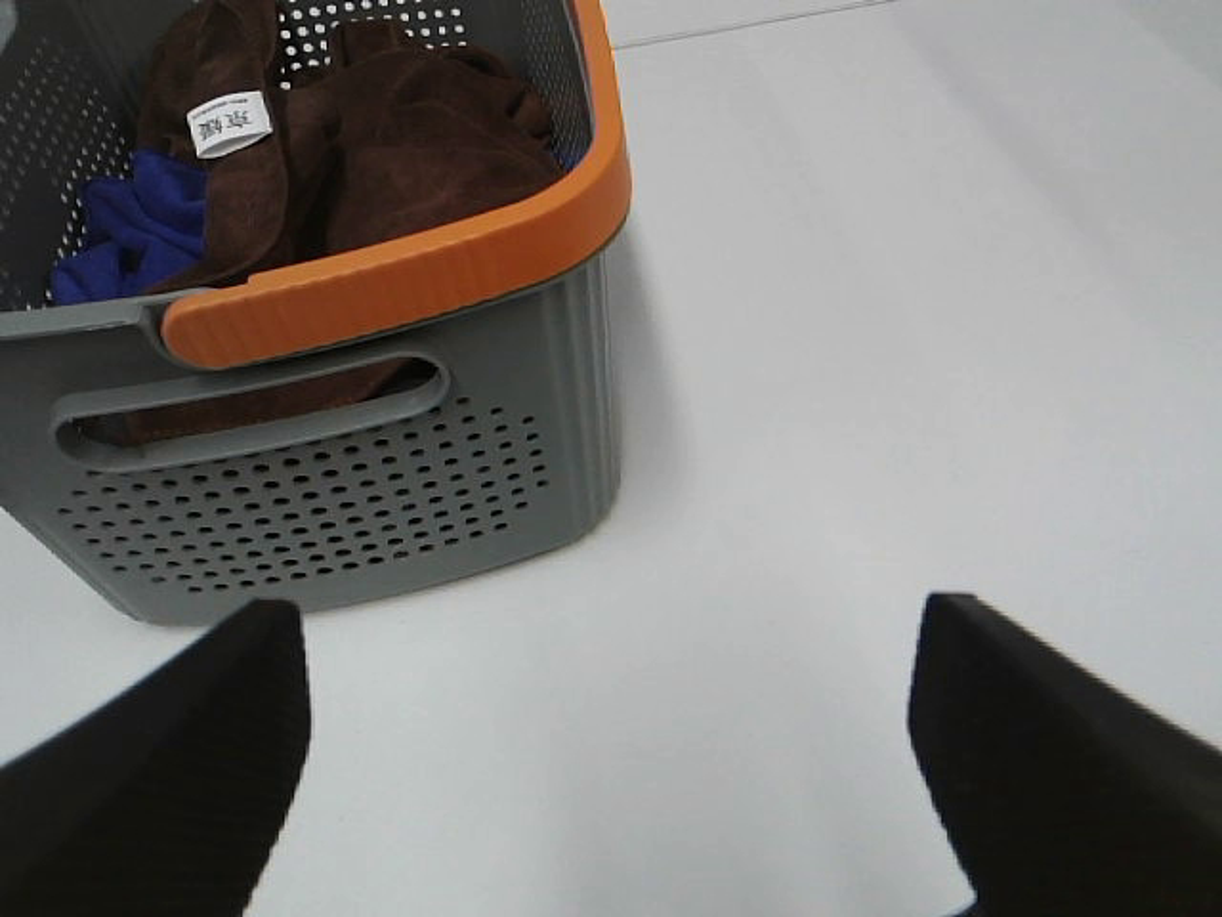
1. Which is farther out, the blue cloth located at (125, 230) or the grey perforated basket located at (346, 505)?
The blue cloth
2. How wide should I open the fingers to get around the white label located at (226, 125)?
3.4 cm
